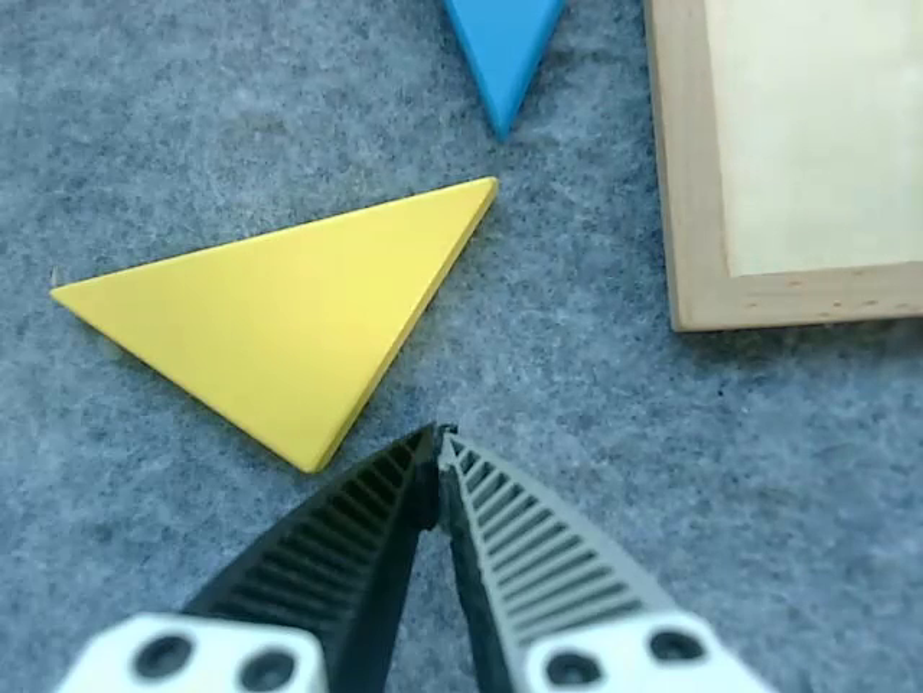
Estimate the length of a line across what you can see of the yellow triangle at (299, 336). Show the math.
True size ≈ 4.4 cm
Edges: (273, 233), (330, 456)
Size in the image = √((330 − 273)² + (456 − 233)²) = 230 px
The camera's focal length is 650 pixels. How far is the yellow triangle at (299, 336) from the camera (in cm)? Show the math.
Distance = focal length × true size / size in the image = 650 × 4.4 / 230 = 12.4 cm
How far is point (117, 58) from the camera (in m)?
0.141
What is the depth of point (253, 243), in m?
0.127
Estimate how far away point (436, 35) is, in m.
0.134
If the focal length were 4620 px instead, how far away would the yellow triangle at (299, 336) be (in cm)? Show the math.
Distance = focal length × true size / size in the image = 4620 × 4.4 / 230 = 88.4 cm
